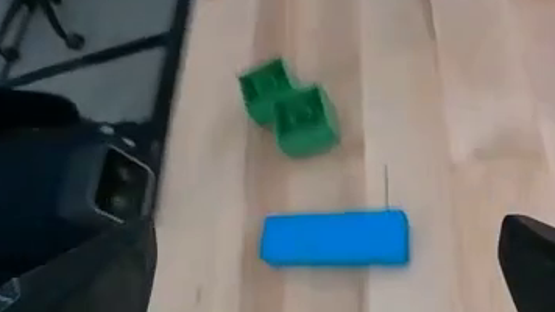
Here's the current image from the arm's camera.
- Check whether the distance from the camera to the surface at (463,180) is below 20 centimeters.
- No
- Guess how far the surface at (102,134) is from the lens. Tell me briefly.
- Roughly 31.9 centimeters from the viewpoint.
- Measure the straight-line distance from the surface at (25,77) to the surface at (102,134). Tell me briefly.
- Around 208.0 centimeters.
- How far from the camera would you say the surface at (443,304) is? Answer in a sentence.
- I'd say 22.7 centimeters.
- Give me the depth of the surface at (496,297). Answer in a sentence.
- It's roughly 21.9 centimeters from the lens.
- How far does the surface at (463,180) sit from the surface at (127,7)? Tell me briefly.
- About 203.4 centimeters.
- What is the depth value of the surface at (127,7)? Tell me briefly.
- 206.0 centimeters or so.
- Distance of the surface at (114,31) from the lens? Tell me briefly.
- 201.1 centimeters from the camera.
